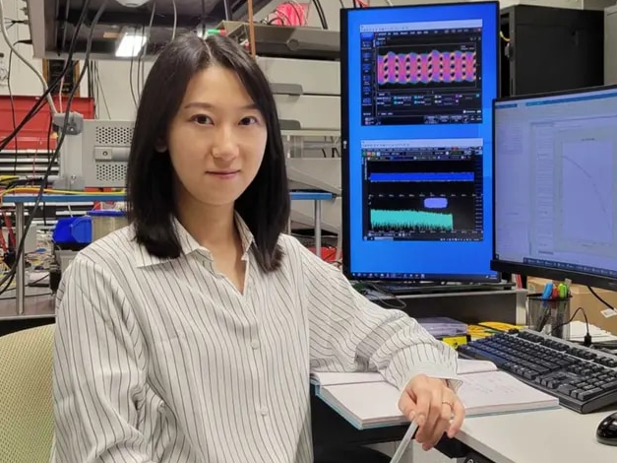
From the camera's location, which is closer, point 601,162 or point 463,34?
point 601,162

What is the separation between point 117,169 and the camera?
70.3 inches

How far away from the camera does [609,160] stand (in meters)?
1.24

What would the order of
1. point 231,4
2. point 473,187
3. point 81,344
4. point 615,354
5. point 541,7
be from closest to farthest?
point 81,344
point 615,354
point 473,187
point 231,4
point 541,7

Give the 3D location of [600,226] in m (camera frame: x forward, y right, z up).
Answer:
(1.26, 0.52, 0.01)

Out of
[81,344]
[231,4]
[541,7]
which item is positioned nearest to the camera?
[81,344]

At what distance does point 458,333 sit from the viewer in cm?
150

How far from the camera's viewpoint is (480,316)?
1.72 m

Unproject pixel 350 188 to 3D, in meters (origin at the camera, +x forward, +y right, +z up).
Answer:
(1.72, 0.10, 0.10)

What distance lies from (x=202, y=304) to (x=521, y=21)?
118 inches

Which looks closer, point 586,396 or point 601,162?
point 586,396

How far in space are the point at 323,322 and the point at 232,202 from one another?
273 mm

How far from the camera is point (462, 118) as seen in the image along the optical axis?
165 centimetres

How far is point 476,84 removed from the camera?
5.42 feet

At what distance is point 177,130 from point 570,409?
681 mm

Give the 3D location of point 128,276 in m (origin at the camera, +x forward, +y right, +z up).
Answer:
(1.03, -0.25, -0.06)

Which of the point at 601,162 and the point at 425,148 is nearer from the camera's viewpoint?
the point at 601,162

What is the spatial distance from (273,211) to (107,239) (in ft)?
0.91

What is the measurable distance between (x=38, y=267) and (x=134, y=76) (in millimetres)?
1003

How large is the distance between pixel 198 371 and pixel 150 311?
0.11m

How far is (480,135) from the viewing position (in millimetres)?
1637

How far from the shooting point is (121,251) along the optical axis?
3.44 ft

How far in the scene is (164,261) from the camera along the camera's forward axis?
1.07 m
